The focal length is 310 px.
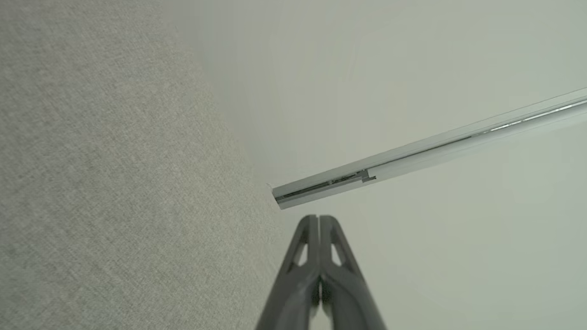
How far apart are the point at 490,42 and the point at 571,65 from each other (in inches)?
7.42

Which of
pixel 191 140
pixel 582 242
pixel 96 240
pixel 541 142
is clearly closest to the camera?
pixel 96 240

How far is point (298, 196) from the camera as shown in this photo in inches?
32.22

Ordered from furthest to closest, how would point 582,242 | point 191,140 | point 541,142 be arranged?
point 582,242 → point 541,142 → point 191,140

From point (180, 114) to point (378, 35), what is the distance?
19.36 inches

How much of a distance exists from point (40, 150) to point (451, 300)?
3.363 ft

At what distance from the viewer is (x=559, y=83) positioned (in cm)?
62.7

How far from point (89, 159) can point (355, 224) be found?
701mm

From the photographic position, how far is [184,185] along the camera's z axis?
0.267m

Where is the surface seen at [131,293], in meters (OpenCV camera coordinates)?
(-0.095, 0.076, 0.184)

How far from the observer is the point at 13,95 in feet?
0.559

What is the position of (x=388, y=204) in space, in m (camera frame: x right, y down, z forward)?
(0.250, 0.101, 0.779)

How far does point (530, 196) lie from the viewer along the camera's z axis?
2.347 feet

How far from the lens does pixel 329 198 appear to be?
0.797 m

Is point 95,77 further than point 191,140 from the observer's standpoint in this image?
No

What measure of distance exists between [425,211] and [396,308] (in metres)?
0.357

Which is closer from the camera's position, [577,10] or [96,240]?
[96,240]

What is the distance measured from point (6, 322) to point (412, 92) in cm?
71.0

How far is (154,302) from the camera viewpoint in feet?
0.641

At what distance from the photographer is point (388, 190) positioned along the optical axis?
2.513 ft

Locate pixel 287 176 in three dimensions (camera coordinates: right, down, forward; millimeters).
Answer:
(-10, 30, 803)

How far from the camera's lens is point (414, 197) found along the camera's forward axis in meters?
0.762

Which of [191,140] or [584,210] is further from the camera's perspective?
[584,210]
